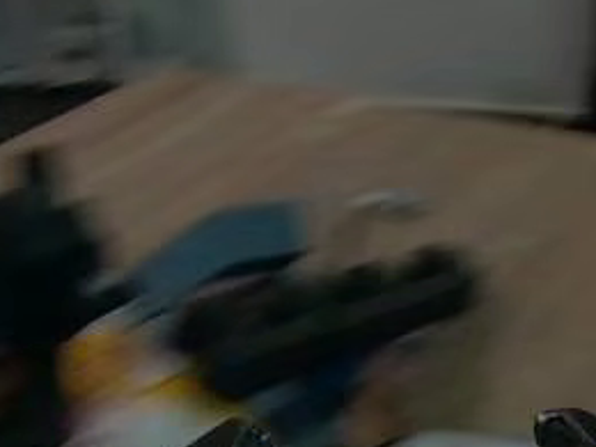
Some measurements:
Prompt: I'm trying to figure out how much farther back the point at (x=317, y=122) is than the point at (x=413, y=324). Any idea, in mm?
Response: 268

Prompt: Does the point at (x=90, y=111) or the point at (x=287, y=404) sit farther from the camera?
Response: point at (x=90, y=111)

Prompt: How far does the point at (x=361, y=438) lie from the point of view of this shot, in mm?
Response: 352

Prompt: Camera distance of the point at (x=10, y=228), in mm?
Response: 391

Prompt: How far into the scene is the point at (x=429, y=388), counting from the camera, in mm?
Response: 376

Prompt: Measure how far the point at (x=90, y=111) and the point at (x=413, y=324) are from each other. In mm, please.
Response: 439

Prompt: Estimate, in the real 3D scene, the distance from the point at (x=10, y=228) to the point at (x=317, y=122). In mm, please.
Response: 299

